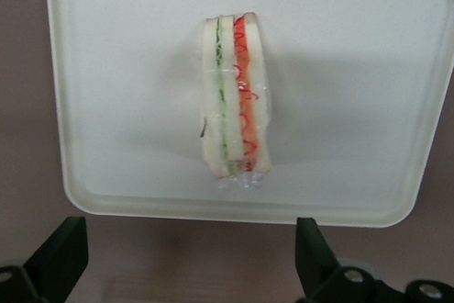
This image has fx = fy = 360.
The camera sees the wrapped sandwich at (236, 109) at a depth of 29.6 centimetres.
